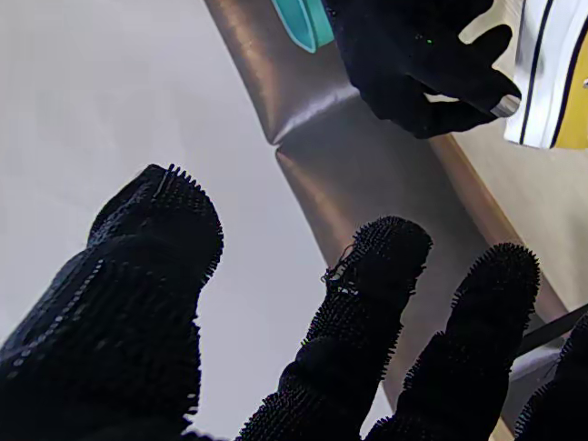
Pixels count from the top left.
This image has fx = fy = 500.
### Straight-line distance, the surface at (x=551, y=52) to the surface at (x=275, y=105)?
Around 19.7in.

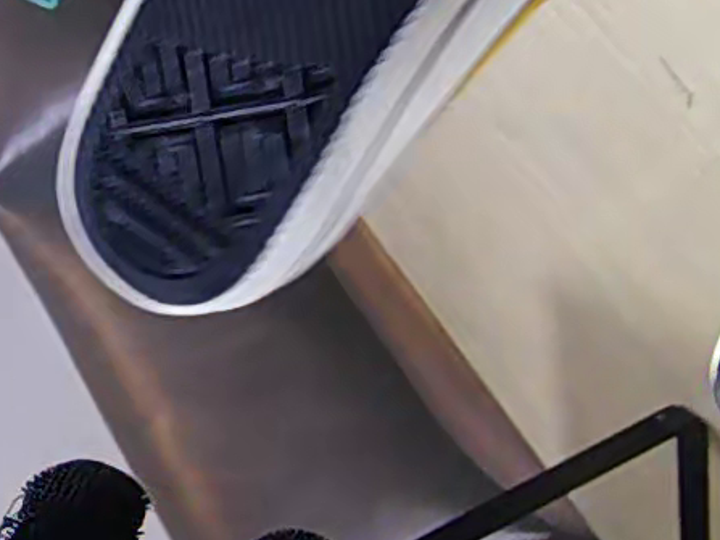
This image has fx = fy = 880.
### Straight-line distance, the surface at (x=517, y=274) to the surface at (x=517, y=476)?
Around 5.6in.

